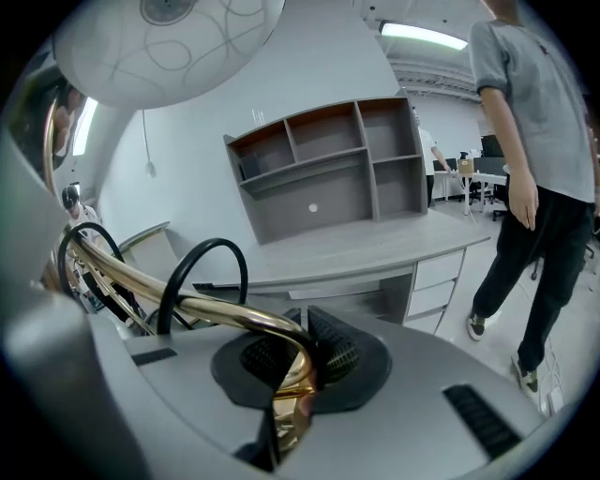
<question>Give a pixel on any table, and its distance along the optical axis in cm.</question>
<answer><375, 252>, 39.7 cm</answer>
